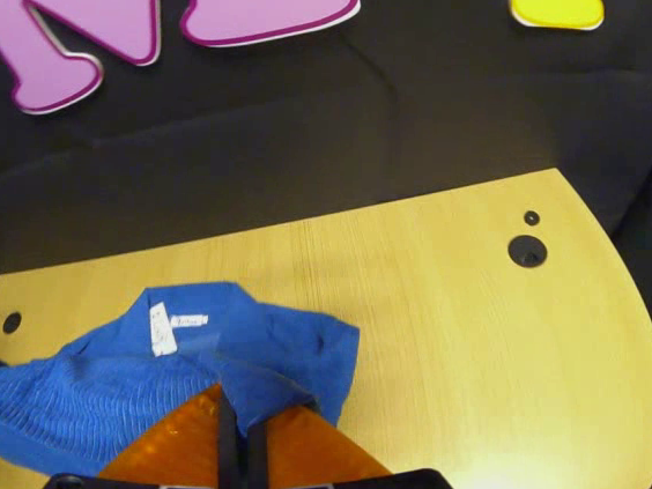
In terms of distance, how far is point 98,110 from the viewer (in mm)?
285

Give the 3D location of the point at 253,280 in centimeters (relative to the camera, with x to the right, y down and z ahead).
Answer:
(-9.6, 5.5, 48.6)

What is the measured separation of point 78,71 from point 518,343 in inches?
21.20

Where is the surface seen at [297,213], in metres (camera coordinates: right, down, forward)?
(-0.039, -0.050, 0.519)

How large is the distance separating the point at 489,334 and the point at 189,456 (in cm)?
37.4

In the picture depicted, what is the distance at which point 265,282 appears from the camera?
48.0cm

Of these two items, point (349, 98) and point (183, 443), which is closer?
point (183, 443)

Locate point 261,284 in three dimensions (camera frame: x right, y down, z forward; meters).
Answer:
(-0.083, 0.061, 0.478)

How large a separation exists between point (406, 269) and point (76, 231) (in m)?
0.488

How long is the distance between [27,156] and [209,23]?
0.285 meters

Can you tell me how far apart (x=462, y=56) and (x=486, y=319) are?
31.2 cm

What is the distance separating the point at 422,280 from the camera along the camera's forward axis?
444 mm

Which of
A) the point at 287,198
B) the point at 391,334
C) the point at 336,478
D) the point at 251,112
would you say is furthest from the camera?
the point at 287,198

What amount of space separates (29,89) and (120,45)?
4.42 inches

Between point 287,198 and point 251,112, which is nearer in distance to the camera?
point 251,112

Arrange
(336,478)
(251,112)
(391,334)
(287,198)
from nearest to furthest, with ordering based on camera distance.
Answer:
1. (336,478)
2. (251,112)
3. (391,334)
4. (287,198)

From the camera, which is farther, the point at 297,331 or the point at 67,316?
the point at 67,316

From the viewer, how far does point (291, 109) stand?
33.8 centimetres

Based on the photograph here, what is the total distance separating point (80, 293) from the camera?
20.40 inches

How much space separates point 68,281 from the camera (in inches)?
21.26

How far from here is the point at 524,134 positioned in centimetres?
41.8

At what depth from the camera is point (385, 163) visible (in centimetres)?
44.2

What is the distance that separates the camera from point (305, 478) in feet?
0.249
